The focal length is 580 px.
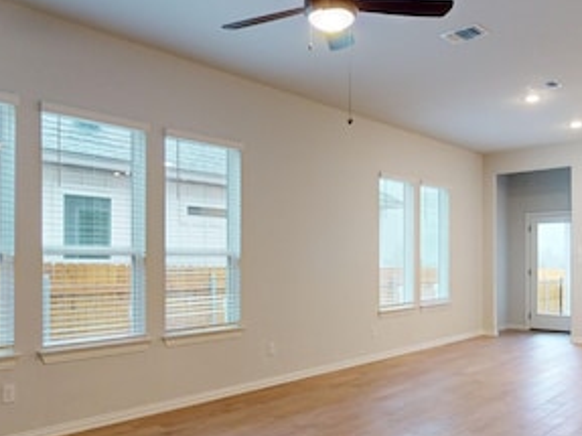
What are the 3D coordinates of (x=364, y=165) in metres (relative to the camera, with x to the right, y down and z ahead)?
(0.88, -0.62, 7.20)

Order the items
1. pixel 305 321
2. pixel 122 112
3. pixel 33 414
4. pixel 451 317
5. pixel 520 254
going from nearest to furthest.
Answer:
1. pixel 33 414
2. pixel 122 112
3. pixel 305 321
4. pixel 451 317
5. pixel 520 254

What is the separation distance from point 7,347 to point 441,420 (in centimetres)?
327

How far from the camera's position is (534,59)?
5.22 meters

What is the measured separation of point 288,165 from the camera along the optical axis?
6.13 metres

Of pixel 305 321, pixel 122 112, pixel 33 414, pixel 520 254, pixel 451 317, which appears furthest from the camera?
pixel 520 254

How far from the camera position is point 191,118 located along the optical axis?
5177 mm

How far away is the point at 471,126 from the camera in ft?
25.7

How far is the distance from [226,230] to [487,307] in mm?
5865

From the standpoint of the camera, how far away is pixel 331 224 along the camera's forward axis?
21.7 ft

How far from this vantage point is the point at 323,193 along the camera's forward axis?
6.55 metres

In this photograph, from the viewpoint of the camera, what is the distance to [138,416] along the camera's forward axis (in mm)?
4523

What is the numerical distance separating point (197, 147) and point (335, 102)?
1976mm

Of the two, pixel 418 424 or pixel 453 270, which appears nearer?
pixel 418 424

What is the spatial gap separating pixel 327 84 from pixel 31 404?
3932mm

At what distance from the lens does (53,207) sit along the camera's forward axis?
4.19 metres

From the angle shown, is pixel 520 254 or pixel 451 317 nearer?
pixel 451 317

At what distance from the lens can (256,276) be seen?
566 centimetres

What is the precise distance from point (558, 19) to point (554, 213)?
6538 mm

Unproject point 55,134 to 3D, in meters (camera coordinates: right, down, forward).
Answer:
(-1.72, -0.59, 4.24)

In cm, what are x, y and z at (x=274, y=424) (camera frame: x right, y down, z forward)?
(-13, 160, 436)

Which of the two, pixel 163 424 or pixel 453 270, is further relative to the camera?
pixel 453 270

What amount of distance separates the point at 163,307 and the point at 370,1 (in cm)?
300
